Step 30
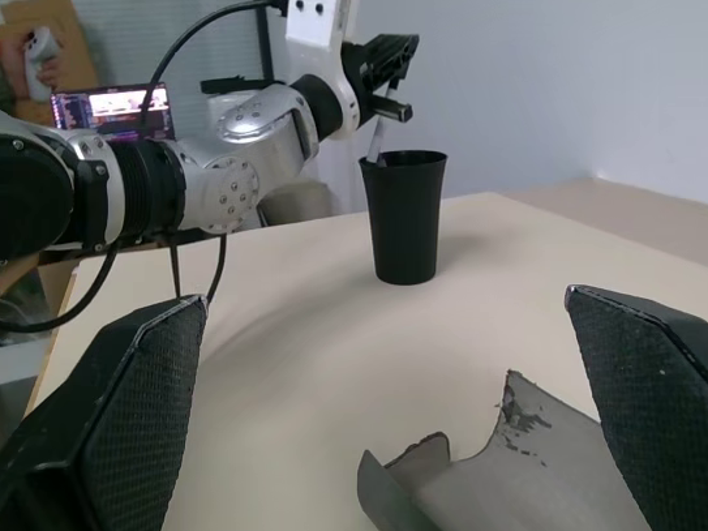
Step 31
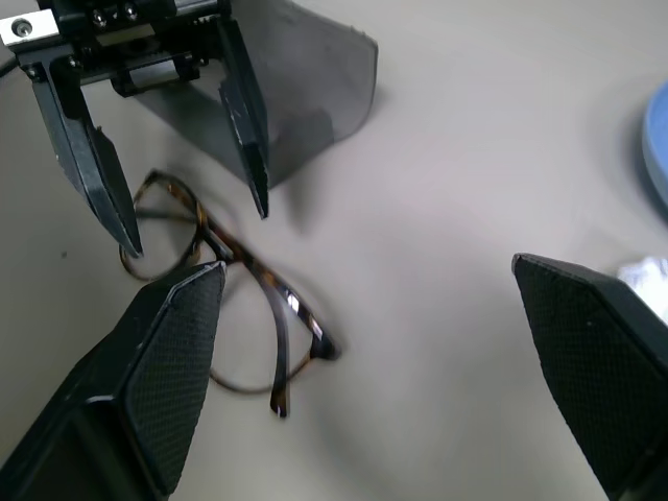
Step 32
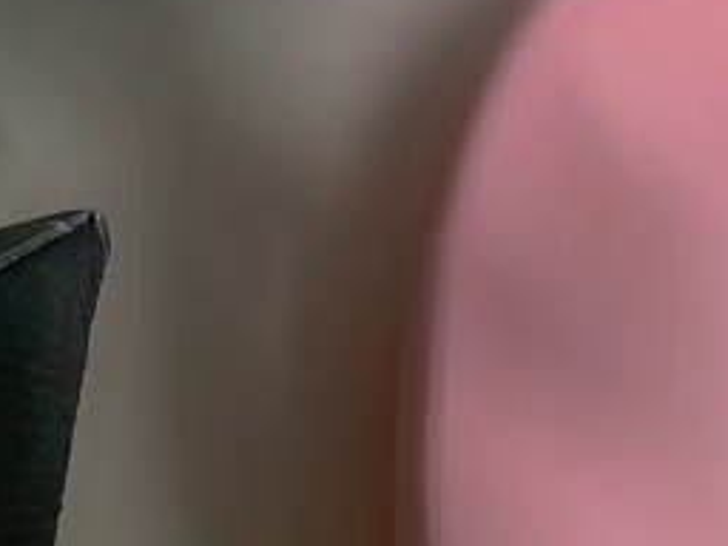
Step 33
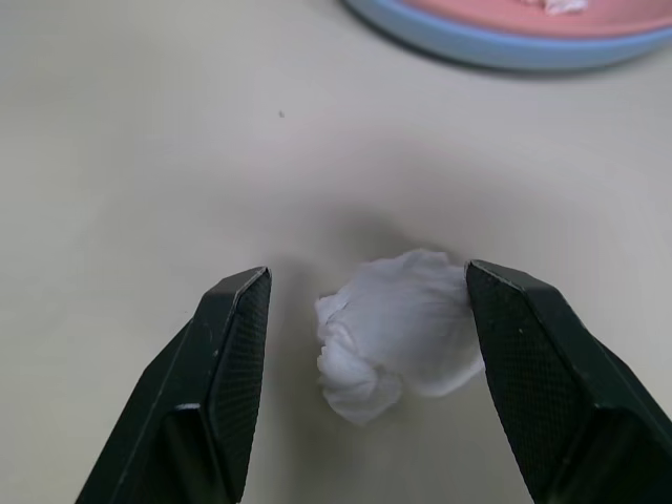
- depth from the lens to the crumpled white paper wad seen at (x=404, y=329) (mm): 98
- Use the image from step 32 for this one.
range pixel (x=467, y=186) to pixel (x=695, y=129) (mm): 59
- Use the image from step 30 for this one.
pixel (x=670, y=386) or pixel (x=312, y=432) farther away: pixel (x=312, y=432)
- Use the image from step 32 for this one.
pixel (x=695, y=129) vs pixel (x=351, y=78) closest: pixel (x=351, y=78)
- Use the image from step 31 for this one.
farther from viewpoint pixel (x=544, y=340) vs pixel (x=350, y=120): pixel (x=350, y=120)
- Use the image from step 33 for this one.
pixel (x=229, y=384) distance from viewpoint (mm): 65
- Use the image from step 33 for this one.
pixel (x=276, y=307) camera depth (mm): 116
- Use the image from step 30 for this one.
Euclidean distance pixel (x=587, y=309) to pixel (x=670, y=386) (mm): 25
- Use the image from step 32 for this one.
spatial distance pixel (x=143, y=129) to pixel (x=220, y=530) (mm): 44
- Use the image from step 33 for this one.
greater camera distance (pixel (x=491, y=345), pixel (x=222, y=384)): pixel (x=491, y=345)
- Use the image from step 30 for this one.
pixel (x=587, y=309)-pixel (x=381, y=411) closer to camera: pixel (x=587, y=309)
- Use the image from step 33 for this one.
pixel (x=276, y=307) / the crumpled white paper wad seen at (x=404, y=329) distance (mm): 37
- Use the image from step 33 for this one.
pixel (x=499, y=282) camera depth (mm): 82
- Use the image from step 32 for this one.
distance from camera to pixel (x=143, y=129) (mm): 126
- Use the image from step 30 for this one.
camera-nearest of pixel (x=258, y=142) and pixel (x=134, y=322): pixel (x=134, y=322)
